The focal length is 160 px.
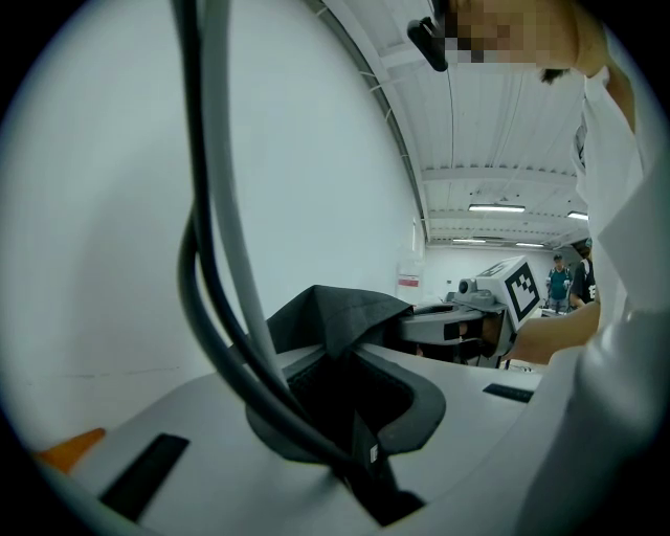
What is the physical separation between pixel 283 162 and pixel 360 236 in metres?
0.51

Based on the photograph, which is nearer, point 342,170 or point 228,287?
point 228,287

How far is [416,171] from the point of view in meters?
1.91

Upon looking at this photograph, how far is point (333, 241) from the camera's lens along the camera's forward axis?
59.5cm

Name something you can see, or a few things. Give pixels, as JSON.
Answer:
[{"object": "backpack", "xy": [340, 309]}]

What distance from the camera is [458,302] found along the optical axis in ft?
0.63

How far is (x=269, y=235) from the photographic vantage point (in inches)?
14.36

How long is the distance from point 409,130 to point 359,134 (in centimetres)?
100.9

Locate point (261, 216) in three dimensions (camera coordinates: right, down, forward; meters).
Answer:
(-0.177, -0.119, 0.341)

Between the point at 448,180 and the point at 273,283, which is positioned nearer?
the point at 273,283

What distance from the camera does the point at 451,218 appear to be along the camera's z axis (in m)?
3.38

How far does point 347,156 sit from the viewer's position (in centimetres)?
65.3

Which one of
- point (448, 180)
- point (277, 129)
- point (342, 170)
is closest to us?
point (277, 129)

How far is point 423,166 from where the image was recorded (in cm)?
203.5

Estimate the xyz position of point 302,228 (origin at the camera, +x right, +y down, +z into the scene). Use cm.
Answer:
(-10.3, -11.3, 45.7)

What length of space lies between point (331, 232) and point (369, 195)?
1.529 ft

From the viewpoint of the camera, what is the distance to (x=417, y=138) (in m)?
1.53

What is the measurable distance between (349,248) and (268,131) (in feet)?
1.71
